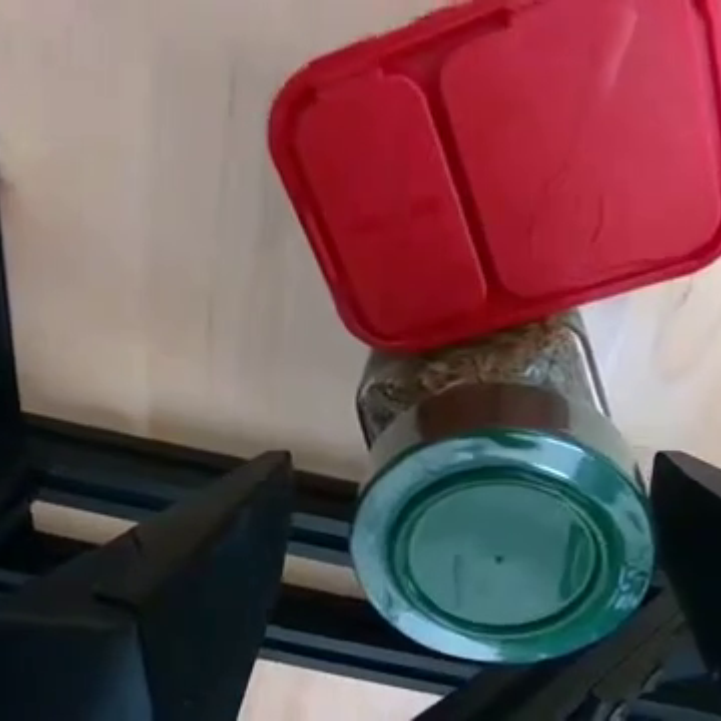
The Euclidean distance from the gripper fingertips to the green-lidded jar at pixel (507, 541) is 2.2 centimetres.
